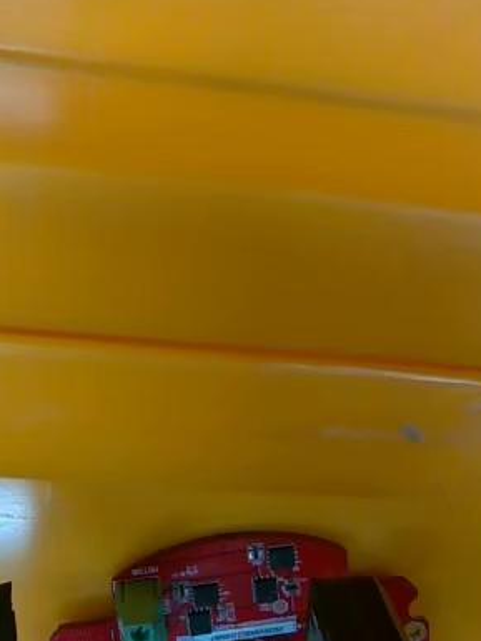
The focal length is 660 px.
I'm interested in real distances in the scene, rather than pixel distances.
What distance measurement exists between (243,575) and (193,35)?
0.378 ft

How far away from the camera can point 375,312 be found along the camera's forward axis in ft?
0.438

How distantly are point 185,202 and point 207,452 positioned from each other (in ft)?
0.177

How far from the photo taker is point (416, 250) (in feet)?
0.425

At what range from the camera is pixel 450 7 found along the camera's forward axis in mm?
113

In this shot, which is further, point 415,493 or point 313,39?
point 415,493

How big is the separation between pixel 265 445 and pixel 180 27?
0.085 meters

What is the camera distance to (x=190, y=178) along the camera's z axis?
11.7 centimetres

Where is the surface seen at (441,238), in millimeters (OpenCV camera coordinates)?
(38, -16, 129)

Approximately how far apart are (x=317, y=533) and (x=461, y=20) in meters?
0.110

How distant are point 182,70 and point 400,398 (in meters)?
0.080

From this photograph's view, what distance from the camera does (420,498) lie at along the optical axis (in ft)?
0.505

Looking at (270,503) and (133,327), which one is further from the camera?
(270,503)

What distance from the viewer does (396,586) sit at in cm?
15.9

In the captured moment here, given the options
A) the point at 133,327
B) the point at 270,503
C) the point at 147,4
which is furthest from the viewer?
the point at 270,503

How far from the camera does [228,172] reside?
4.64 inches

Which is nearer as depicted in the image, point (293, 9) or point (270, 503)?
point (293, 9)

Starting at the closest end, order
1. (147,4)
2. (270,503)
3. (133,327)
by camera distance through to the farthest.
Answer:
(147,4) → (133,327) → (270,503)

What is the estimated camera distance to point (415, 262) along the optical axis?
0.428ft

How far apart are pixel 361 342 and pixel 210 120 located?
2.12 inches

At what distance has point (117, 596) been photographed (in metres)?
0.146

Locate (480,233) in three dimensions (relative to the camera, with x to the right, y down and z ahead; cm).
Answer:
(4.6, -1.7, 13.0)

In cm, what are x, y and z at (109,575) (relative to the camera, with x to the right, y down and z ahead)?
(-3.0, 5.9, 15.0)
